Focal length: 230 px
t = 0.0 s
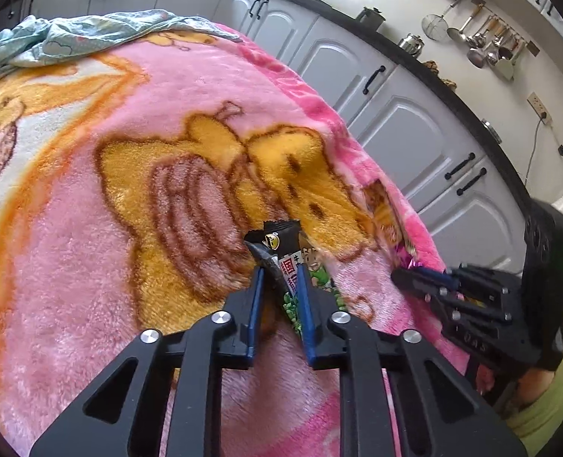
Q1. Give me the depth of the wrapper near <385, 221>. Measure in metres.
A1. 0.180 meters.

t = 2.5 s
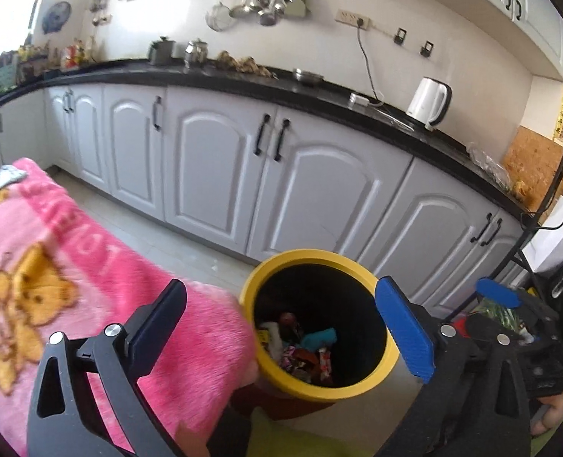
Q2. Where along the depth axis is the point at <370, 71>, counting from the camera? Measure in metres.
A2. 0.846 meters.

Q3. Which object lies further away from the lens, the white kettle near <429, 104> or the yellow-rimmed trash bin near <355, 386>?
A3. The white kettle.

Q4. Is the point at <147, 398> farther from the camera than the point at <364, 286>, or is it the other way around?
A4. The point at <364, 286>.

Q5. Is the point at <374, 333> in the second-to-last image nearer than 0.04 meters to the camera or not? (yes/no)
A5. No.

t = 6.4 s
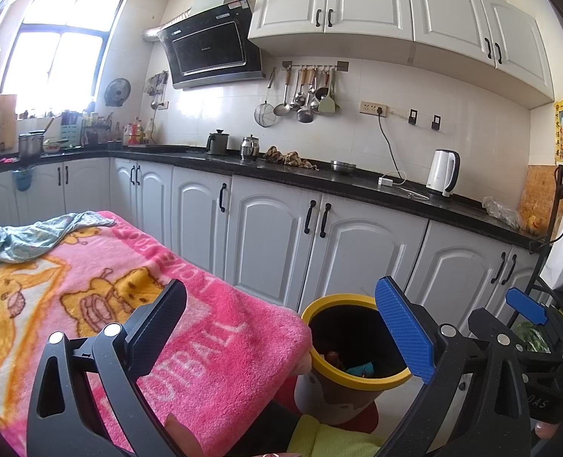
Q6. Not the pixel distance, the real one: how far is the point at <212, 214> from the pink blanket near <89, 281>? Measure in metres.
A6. 0.750 meters.

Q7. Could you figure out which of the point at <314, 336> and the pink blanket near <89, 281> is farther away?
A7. The point at <314, 336>.

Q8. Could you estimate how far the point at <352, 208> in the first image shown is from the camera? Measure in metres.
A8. 0.204 meters.

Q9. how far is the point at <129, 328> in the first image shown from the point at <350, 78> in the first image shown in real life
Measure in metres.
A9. 0.892 meters.

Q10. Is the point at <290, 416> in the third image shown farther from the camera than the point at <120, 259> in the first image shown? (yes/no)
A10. Yes.

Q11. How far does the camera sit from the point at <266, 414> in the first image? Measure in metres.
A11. 0.089 meters.

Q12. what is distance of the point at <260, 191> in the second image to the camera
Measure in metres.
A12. 0.738 meters.

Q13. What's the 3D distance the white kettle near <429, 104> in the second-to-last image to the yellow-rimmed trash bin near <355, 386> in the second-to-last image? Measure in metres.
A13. 0.989 meters.

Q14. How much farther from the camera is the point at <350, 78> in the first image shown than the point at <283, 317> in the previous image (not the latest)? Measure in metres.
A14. 0.179 meters.

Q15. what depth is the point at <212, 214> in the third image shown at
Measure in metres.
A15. 1.053 meters.

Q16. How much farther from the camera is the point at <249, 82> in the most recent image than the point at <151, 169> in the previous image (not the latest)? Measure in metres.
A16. 0.572 meters.

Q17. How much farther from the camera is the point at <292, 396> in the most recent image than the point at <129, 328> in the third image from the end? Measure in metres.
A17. 0.409 meters.

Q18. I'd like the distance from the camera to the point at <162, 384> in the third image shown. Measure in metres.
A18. 0.201 meters.

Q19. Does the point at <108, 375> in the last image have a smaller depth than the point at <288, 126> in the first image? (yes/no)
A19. Yes.

